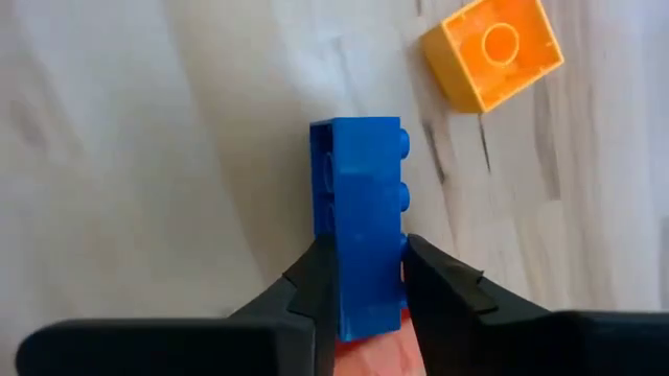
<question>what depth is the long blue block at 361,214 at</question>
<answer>About 3.7 inches.</answer>
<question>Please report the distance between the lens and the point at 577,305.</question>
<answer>About 6.2 inches.</answer>
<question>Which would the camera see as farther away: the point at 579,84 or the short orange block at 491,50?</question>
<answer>The point at 579,84.</answer>
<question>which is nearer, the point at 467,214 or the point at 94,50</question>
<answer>The point at 94,50.</answer>
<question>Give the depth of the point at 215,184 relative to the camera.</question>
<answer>About 4.9 inches.</answer>
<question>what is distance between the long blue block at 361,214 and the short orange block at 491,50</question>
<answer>About 2.8 inches.</answer>
